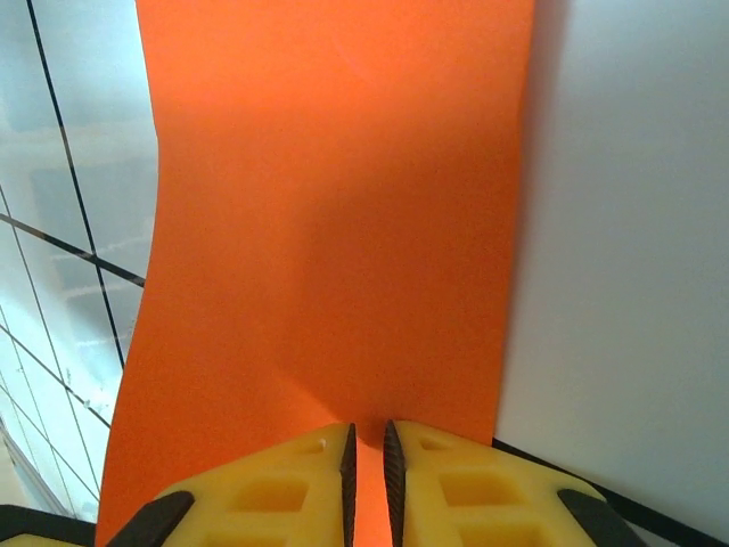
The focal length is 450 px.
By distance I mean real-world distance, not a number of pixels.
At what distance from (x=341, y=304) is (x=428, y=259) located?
0.95 inches

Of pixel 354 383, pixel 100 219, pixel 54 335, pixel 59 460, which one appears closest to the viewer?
pixel 354 383

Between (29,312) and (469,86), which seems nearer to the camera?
(469,86)

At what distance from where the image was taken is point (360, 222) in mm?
81

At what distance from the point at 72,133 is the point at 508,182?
5.86 inches

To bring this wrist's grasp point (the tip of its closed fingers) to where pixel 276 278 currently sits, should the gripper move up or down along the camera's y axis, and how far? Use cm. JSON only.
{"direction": "up", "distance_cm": 3.4}

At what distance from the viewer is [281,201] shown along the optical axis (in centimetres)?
9.2

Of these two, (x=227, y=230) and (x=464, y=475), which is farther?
(x=227, y=230)

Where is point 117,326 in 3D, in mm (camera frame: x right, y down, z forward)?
(-98, 19, 177)

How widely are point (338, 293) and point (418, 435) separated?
0.031 m

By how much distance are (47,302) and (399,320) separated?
0.752 ft

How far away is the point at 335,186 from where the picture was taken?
82 millimetres

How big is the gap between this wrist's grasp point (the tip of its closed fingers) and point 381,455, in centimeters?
0.5

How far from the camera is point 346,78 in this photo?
0.073 meters

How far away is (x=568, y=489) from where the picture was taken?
6.3cm

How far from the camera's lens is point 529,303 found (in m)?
0.066

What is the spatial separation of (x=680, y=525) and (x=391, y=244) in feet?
0.192

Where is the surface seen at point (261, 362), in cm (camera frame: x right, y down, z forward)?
(-2.6, 2.2, 11.5)

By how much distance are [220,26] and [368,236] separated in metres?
0.051

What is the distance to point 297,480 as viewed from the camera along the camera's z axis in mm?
69

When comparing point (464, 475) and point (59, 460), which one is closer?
point (464, 475)

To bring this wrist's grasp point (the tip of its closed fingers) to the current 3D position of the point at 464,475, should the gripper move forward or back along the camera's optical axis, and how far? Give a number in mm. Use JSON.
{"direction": "back", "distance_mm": 22}

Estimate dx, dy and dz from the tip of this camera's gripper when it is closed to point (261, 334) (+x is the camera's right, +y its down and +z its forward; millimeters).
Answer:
(-28, -20, 19)

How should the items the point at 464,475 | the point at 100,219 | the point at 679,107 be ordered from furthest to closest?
the point at 100,219
the point at 464,475
the point at 679,107

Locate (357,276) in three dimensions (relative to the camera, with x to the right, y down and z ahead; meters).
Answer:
(-0.001, 0.000, 0.086)

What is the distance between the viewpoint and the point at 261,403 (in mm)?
120

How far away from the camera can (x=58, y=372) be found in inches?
10.44
